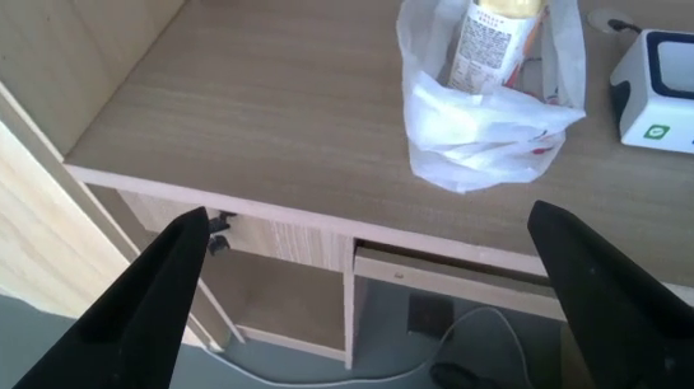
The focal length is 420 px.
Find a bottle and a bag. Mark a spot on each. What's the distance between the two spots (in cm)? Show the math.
Bottle: pixel (499, 27), depth ~ 35.1 cm
Bag: pixel (485, 139), depth ~ 34.9 cm
Offset across the image ~ 9.7 cm
Depth offset = 35.1 - 34.9 = 0.2 cm
Distance = sqrt(offset across the image**2 + depth offset**2) = sqrt(9.7**2 + 0.2**2) = 9.7 cm
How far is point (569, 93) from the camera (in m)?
0.370
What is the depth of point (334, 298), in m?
0.945
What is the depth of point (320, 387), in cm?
94.9
